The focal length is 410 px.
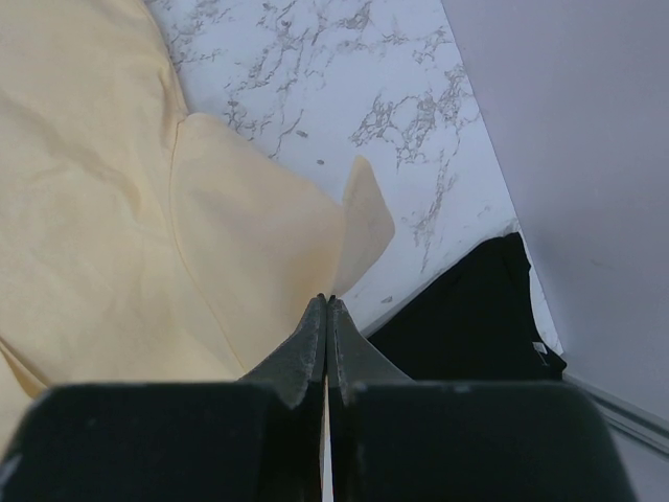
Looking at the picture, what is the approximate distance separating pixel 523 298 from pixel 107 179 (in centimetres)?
39.8

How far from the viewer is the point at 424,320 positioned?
0.380 m

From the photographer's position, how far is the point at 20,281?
0.853ft

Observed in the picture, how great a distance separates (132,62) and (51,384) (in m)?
0.224

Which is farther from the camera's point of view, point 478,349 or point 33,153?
point 478,349

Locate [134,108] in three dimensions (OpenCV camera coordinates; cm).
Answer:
(-13.1, -9.5, 26.9)

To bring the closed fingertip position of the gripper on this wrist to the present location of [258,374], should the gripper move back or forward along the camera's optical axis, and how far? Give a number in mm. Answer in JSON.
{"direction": "back", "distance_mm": 67}

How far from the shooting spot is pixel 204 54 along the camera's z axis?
28.5cm

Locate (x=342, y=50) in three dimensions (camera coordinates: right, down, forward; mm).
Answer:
(8, -161, 326)

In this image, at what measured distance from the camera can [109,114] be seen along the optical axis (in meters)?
0.263

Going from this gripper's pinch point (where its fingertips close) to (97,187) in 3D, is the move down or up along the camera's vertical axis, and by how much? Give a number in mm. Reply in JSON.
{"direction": "up", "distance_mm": 63}

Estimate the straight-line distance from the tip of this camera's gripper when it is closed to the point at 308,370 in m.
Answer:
0.065

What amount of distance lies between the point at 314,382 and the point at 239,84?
0.274 m

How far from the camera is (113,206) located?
0.275m

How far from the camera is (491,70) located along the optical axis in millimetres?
357

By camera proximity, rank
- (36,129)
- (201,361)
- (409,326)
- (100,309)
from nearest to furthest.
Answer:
(36,129)
(100,309)
(201,361)
(409,326)

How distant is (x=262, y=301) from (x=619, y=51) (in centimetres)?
29.2

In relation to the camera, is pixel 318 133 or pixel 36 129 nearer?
pixel 36 129

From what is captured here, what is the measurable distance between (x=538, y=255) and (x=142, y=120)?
0.407m

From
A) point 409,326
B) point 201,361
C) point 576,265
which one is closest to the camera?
point 201,361

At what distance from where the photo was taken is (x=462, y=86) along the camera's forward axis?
0.381 meters

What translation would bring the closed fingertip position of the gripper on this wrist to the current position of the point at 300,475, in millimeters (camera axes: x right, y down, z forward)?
(-3, 12, -90)

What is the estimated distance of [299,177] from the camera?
1.021ft

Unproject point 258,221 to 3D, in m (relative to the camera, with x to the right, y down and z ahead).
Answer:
(-0.052, -0.022, 0.290)

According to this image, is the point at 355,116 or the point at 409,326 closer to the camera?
the point at 355,116

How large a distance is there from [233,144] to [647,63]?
0.899ft

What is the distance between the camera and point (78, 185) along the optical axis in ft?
0.865
